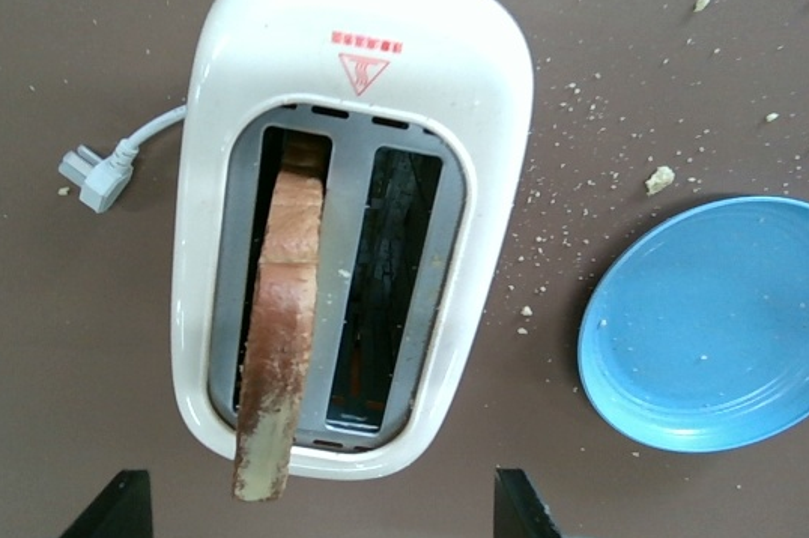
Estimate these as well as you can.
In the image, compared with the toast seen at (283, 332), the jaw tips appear lower.
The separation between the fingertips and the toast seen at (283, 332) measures 4.4 centimetres.
